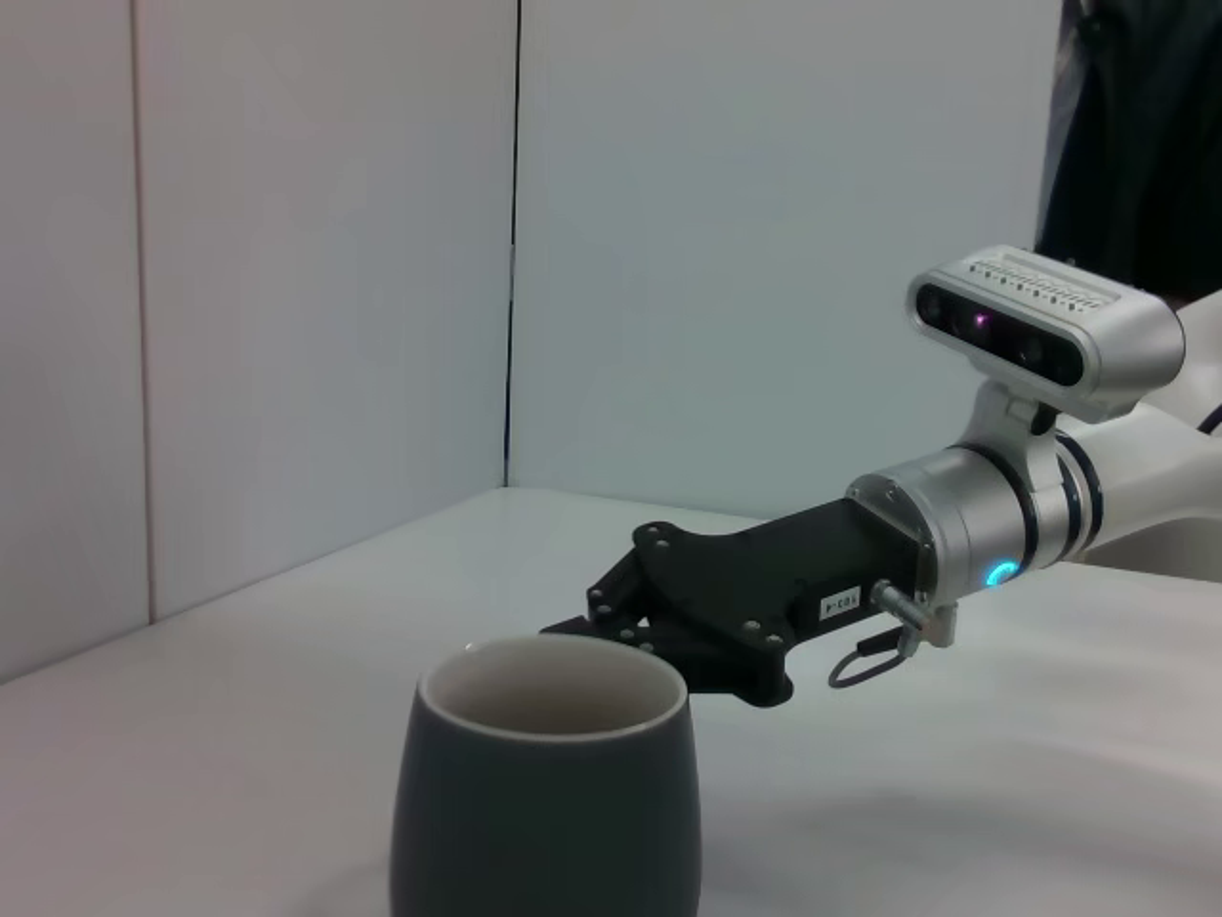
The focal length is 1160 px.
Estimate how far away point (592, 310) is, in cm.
94.4
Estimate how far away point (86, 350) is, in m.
0.557
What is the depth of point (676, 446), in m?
0.944
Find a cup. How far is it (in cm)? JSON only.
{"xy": [545, 784], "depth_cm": 28.8}
